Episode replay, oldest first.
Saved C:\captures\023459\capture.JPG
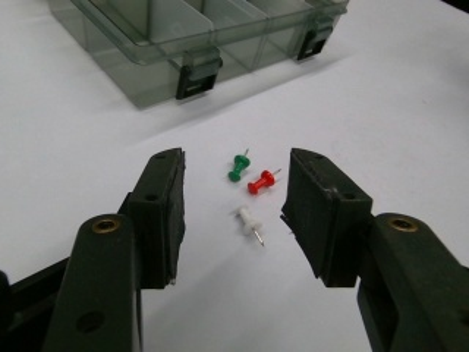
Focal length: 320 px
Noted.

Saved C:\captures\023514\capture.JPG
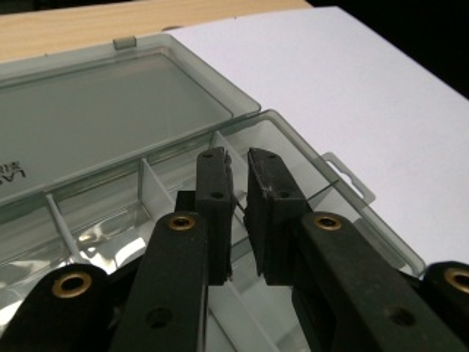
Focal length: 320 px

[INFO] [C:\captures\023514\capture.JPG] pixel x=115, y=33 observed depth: 0.322 metres
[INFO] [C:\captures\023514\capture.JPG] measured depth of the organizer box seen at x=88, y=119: 0.214 metres
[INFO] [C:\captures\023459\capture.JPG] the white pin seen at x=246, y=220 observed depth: 0.151 metres
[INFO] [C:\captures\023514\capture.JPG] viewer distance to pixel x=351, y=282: 0.058 metres
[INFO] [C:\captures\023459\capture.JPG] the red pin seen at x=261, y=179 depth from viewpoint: 0.167 metres
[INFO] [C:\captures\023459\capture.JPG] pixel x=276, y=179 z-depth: 0.177 metres
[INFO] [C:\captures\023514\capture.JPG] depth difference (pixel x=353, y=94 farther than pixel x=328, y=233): 0.262 metres
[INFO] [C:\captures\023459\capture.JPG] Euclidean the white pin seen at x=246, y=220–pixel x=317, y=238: 0.067 metres
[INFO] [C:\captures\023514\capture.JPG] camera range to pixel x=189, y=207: 0.088 metres
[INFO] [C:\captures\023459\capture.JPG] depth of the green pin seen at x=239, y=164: 0.170 metres
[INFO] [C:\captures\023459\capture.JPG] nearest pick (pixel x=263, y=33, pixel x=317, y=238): pixel x=317, y=238
